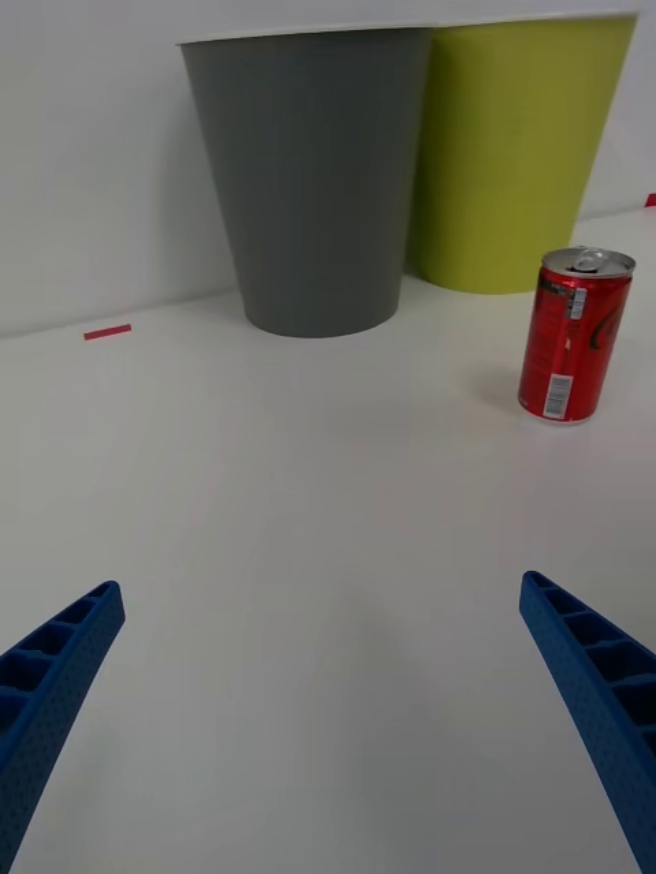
[request] how big is the small red can lengthwise
A. 77 mm
B. 110 mm
C. 54 mm
D. 37 mm
[reply] B
[request] Of the small red can and the light green bin near (520, 144), which lies nearer to the camera?
A. the light green bin
B. the small red can
[reply] B
[request] The small red can: how wide?
A. 50 mm
B. 81 mm
[reply] A
[request] Report the depth value at the gray bin near (312, 179).
A. 690 mm
B. 408 mm
C. 143 mm
D. 241 mm
[reply] B
